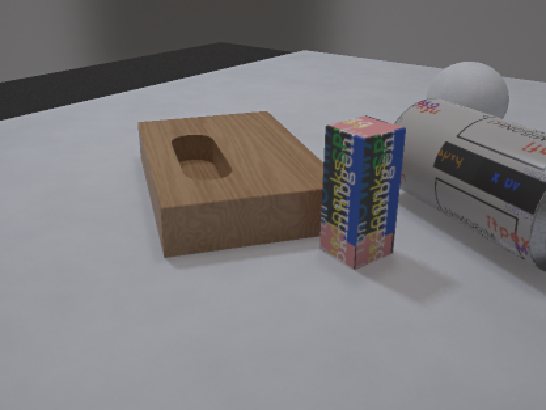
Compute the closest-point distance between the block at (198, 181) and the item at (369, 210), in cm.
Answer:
0.5 centimetres
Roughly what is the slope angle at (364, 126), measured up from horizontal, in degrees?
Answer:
0°
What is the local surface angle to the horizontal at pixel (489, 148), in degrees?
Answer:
40°
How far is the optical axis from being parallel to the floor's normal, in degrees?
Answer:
64°
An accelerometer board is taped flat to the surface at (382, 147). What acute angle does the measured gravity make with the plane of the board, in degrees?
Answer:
0°
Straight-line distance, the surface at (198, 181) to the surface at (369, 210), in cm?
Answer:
10.3 centimetres
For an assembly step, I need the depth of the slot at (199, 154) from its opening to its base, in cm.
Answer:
2.0 centimetres
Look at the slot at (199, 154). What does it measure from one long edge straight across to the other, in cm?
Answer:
3.1 centimetres
